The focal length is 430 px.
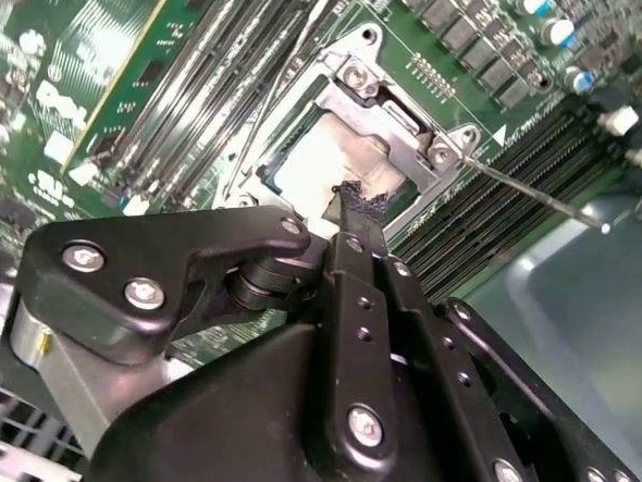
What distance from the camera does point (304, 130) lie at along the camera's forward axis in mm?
170

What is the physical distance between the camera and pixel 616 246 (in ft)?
0.561

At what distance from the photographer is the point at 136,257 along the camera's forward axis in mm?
76

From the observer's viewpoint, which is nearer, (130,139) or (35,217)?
(130,139)

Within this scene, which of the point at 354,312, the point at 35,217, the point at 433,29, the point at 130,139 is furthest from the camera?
the point at 35,217

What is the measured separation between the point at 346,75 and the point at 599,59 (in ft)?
0.305

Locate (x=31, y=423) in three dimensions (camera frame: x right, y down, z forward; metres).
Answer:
(-0.142, 0.089, 0.206)

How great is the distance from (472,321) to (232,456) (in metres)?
0.080

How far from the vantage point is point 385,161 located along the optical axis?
172 millimetres

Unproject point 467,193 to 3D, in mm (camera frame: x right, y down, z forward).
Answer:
(63, -21, 186)

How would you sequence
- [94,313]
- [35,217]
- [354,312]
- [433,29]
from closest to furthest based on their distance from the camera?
[94,313]
[354,312]
[433,29]
[35,217]

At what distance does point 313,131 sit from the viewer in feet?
0.546

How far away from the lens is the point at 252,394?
6.7 cm

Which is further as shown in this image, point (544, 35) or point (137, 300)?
point (544, 35)

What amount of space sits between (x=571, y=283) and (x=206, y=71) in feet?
0.549

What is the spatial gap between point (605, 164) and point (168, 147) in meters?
0.179

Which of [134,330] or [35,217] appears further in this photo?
[35,217]

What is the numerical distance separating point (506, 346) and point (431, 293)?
0.330 feet

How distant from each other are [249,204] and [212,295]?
88 millimetres

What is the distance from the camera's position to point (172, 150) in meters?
0.176

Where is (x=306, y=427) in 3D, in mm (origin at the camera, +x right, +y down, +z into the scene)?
(-2, 28, 65)

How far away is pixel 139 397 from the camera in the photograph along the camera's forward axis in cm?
6.6

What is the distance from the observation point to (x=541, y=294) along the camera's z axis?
18.5cm
